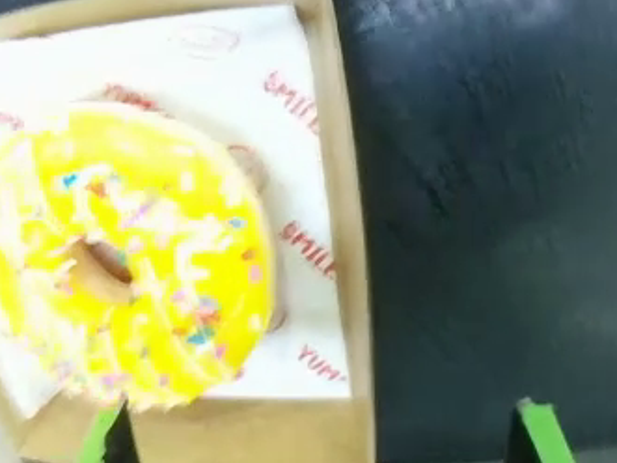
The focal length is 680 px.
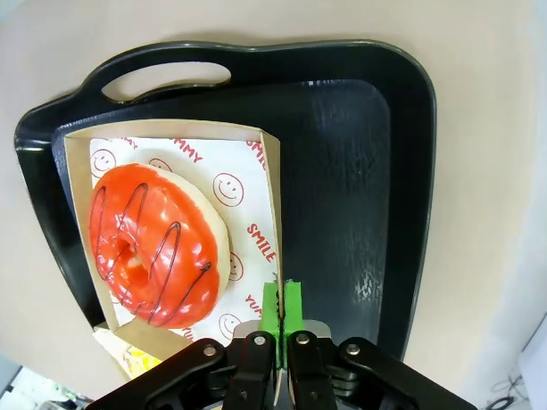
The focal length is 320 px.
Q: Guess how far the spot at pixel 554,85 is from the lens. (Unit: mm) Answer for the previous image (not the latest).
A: 173
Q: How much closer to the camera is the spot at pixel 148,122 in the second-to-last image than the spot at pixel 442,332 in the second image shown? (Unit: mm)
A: 66
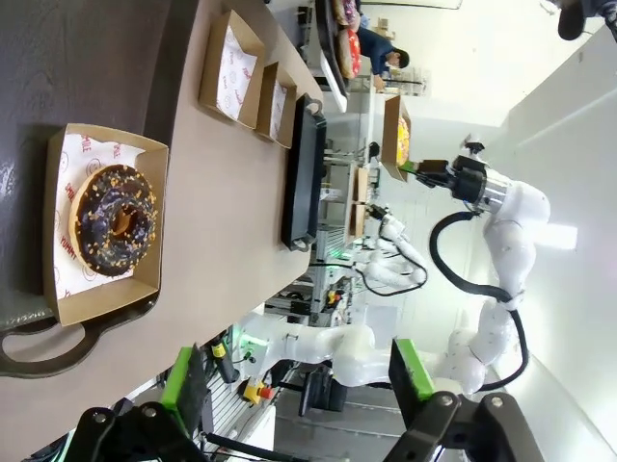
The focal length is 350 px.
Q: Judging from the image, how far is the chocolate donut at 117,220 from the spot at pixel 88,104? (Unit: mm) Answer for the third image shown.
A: 102
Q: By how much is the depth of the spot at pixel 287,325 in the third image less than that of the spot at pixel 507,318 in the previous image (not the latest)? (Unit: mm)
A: 211
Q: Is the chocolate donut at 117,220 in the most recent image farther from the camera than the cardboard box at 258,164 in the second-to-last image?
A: yes
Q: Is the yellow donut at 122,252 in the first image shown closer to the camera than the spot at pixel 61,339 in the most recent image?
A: yes
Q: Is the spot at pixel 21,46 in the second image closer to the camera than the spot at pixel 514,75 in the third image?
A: yes
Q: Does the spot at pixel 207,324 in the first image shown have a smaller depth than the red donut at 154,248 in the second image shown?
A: no
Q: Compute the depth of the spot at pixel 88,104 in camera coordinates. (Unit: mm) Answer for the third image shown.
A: 235
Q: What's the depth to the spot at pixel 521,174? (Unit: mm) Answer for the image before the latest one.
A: 162
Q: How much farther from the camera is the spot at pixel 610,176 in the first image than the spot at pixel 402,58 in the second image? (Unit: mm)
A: 50
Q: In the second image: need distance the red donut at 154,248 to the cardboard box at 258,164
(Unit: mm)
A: 59
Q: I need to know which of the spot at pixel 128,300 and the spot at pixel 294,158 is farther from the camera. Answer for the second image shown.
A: spot at pixel 294,158
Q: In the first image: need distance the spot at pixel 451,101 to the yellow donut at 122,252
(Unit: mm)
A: 97
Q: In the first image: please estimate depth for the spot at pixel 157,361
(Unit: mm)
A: 182
